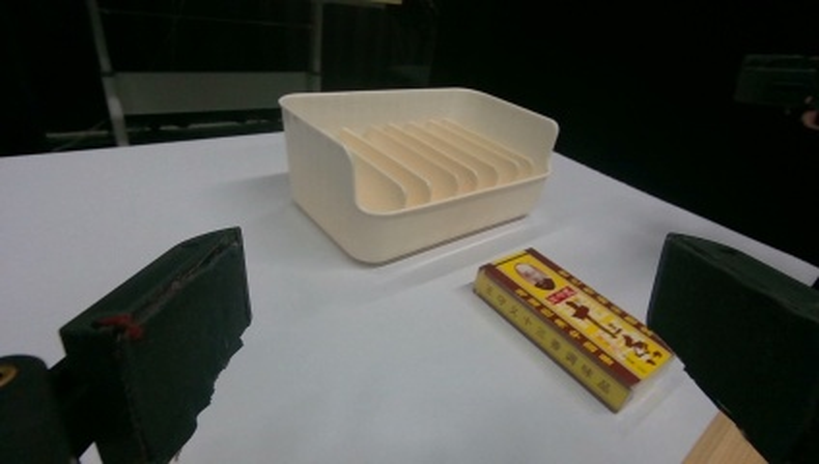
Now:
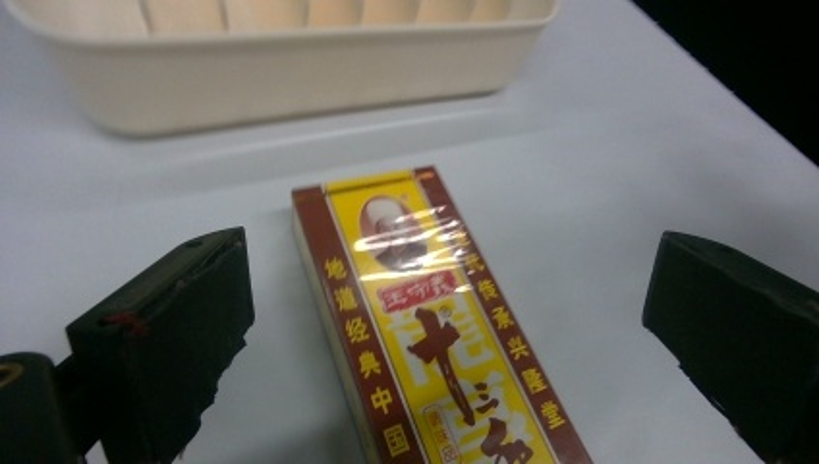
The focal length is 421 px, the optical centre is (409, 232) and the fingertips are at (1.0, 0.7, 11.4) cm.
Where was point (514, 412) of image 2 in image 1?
[630, 331]
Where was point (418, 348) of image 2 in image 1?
[576, 315]
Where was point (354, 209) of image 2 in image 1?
[511, 269]
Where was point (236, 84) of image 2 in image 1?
[429, 226]
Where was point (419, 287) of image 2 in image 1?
[560, 294]
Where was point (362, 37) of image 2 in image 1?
[477, 196]
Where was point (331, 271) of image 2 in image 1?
[520, 293]
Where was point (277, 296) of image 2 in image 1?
[486, 321]
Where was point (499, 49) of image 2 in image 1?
[530, 191]
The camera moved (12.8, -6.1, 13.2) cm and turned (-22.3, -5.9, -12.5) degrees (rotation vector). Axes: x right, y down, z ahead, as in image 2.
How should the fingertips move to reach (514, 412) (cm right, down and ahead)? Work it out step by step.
Same point in image 1: (630, 331)
Lens distortion: small
Corrected for the turn = (630, 331) rotated by (22.3, 5.9, 12.5) degrees = (669, 218)
Parallax in y = 218 - 412 = -194 px
Pixels from centre = 218 - 232 = -14 px
Depth = (focal length * move down - pixels from centre * move ahead) / parallax = (421 * (-6.1) - (-14) * 13.2) / (-194) = (-2568.1 - (-184.8)) / (-194) = -2383.3 / (-194) = 12.3 cm
Right of the camera = (x - centre x) * depth / focal length = (514 - 409) * 12.3 / 421 = 3.1 cm
Down from the camera = (y - centre y) * depth / focal length = (412 - 232) * 12.3 / 421 = 5.3 cm
From the fingertips = (right, down, depth) - fingertips = (3.1, 5.3, 12.3) - (1.0, 0.7, 11.4) = (2.1, 4.6, 0.9) cm
Between the fingers? no
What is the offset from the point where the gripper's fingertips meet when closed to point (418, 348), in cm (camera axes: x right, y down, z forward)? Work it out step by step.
Same point in image 1: (576, 315)
Lens distortion: small
Corrected for the turn = (576, 315) rotated by (22.3, 5.9, 12.5) degrees = (620, 191)
Parallax in x = 620 - 418 = 202 px
Pixels from centre = 620 - 409 = 211 px
Depth = (focal length * move right - pixels from centre * move ahead) / parallax = (421 * 12.8 - 211 * 13.2) / 202 = (5388.8 - 2785.2) / 202 = 2603.6 / 202 = 12.9 cm
Right of the camera = (x - centre x) * depth / focal length = (418 - 409) * 12.9 / 421 = 0.3 cm
Down from the camera = (y - centre y) * depth / focal length = (348 - 232) * 12.9 / 421 = 3.6 cm
From the fingertips = (right, down, depth) - fingertips = (0.3, 3.6, 12.9) - (1.0, 0.7, 11.4) = (-0.7, 2.9, 1.5) cm
Between the fingers? no
